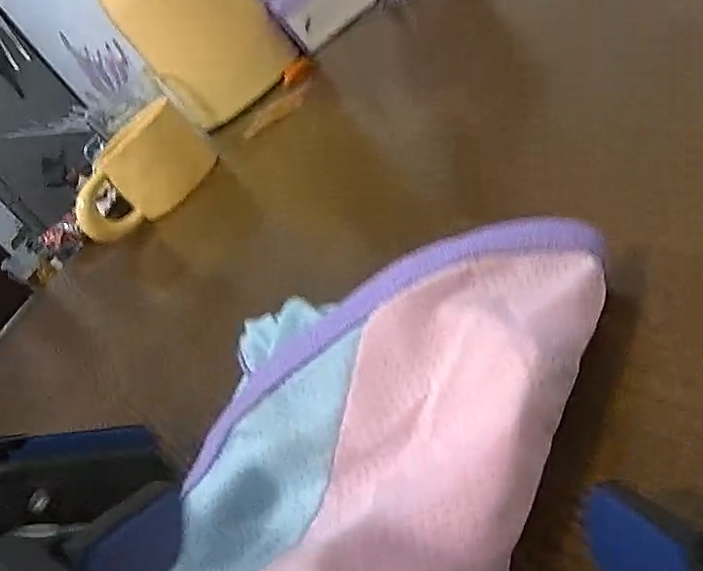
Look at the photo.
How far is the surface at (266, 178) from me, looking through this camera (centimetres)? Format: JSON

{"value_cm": 52.6}

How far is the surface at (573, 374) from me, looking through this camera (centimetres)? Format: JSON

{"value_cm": 18.7}

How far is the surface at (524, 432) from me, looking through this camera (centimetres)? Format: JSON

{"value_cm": 16.9}

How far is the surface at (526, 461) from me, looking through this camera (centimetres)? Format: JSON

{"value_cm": 16.8}

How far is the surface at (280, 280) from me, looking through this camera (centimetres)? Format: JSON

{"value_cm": 38.6}

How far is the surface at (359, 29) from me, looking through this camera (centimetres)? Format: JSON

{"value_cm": 70.2}

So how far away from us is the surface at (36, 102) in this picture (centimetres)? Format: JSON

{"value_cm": 279.1}

